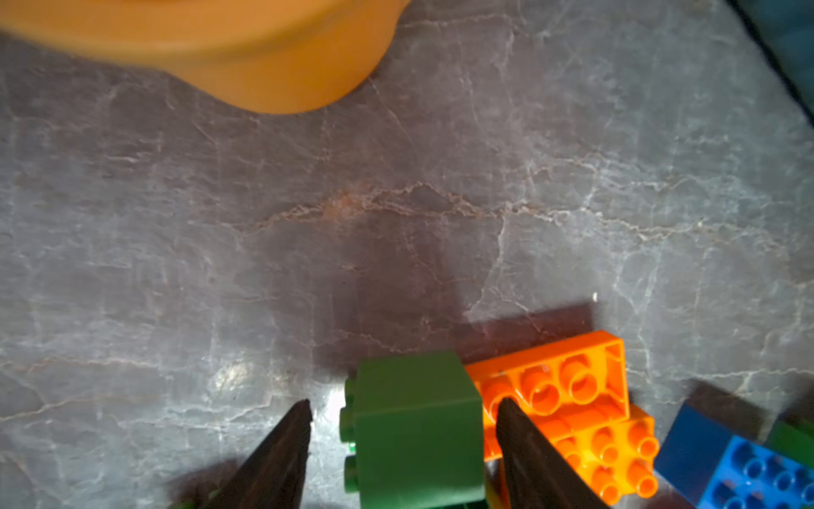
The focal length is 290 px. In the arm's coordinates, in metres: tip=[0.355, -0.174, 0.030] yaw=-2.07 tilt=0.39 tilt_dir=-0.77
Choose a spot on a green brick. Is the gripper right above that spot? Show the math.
Green brick: at (416, 436)
Where the gripper would land: (401, 418)
Gap right in the picture ≈ 0.002 m
Gap up in the picture ≈ 0.006 m (measured parallel to the ground, though from here the point appears below the landing spot)
Picture right, in the arm's axes = (cos(yaw), sin(yaw)) = (cos(-2.07), sin(-2.07)) = (-0.479, -0.878)
Picture up, in the arm's axes = (-sin(yaw), cos(yaw)) = (0.878, -0.479)
Move = gap right × picture right + gap up × picture up = 0.002 × (-0.479, -0.878) + 0.006 × (0.878, -0.479) = (0.004, -0.005) m
New position = tip + move = (0.355, -0.174) + (0.004, -0.005) = (0.359, -0.179) m
Length of the move = √(0.004² + (-0.005)²) = 0.006 m
Lined up (within 0.02 m)? 0.006 < 0.02, so yes
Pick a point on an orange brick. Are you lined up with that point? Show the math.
Orange brick: at (560, 387)
Where the gripper would land: (401, 418)
Gap right in the picture ≈ 0.064 m
Gap up in the picture ≈ 0.000 m
Picture right, in the arm's axes = (cos(yaw), sin(yaw)) = (cos(-2.07), sin(-2.07)) = (-0.479, -0.878)
Picture up, in the arm's axes = (-sin(yaw), cos(yaw)) = (0.878, -0.479)
Move = gap right × picture right + gap up × picture up = 0.064 × (-0.479, -0.878) + 0.000 × (0.878, -0.479) = (-0.031, -0.056) m
New position = tip + move = (0.355, -0.174) + (-0.031, -0.056) = (0.324, -0.230) m
Length of the move = √((-0.031)² + (-0.056)²) = 0.064 m
Lined up (within 0.02 m)? 0.064 ≥ 0.02, so no
